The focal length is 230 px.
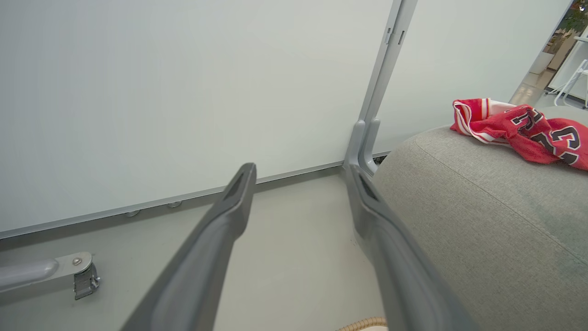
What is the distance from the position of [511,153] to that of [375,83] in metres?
0.361

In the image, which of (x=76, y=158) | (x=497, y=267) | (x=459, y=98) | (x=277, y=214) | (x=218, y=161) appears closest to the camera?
(x=497, y=267)

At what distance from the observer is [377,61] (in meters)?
0.590

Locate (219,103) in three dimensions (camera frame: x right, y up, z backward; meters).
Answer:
(-0.155, 0.115, -0.465)

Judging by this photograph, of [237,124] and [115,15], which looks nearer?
[115,15]

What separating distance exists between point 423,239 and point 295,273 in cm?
27.8

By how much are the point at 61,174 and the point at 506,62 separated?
55.72 inches

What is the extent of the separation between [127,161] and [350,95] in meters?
0.549

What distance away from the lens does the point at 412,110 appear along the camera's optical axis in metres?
0.766

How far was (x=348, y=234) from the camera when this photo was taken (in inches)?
23.83

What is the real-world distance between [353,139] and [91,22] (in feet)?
2.100

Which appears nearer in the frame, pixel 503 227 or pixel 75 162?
pixel 503 227

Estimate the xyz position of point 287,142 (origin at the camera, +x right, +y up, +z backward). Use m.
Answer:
(-0.018, 0.044, -0.609)

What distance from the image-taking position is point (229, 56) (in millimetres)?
423

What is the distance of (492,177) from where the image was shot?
0.342m

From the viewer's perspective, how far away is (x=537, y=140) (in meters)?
0.352

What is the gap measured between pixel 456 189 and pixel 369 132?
1.265ft

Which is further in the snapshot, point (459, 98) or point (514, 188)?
point (459, 98)

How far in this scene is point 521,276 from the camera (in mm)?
279

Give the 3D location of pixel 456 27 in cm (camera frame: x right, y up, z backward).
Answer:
(47.0, 38.2, -63.1)

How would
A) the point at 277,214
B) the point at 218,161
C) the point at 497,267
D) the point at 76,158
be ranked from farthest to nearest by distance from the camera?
the point at 277,214, the point at 218,161, the point at 76,158, the point at 497,267

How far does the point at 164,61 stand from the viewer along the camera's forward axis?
1.244 feet

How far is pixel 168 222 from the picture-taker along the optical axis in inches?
22.31
